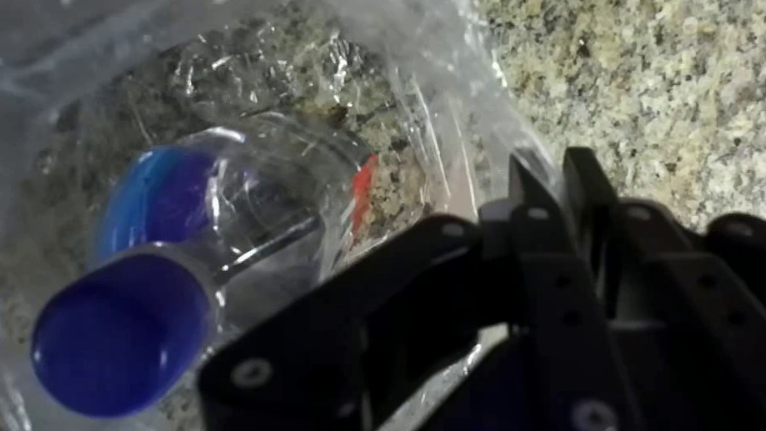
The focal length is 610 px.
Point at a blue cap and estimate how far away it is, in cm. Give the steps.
Location: (122, 325)
Edge pixels: (70, 283), (172, 385)
Size in the image = √((172 - 70)² + (385 - 283)²) = 144 px
Physical size ≈ 3.0 cm
Distance from the camera = focal length · physical size / size in the image = 610 · 3.0 / 144 = 12.7 cm
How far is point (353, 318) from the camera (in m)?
0.095
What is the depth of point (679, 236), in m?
0.120
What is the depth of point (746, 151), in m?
0.296
